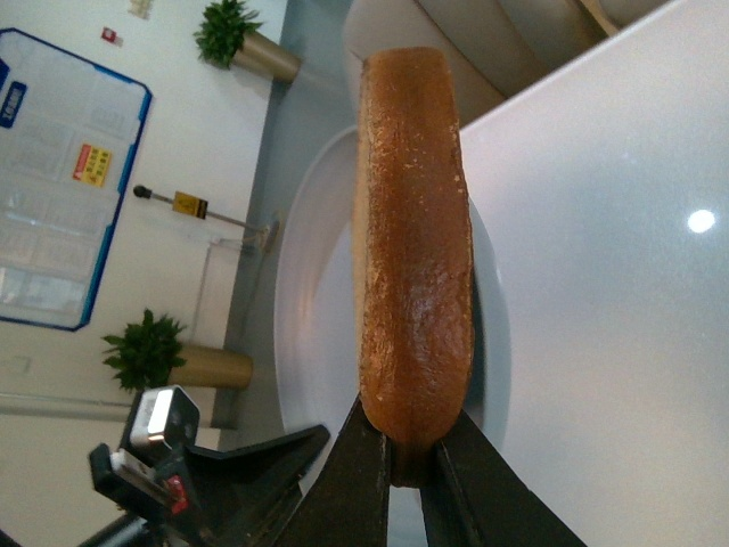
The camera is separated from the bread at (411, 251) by 3 inches.
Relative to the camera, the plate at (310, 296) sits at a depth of 12 inches.
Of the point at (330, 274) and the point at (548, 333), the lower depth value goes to the point at (330, 274).
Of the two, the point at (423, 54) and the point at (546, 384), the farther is the point at (546, 384).
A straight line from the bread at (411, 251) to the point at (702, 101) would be 20 inches long.
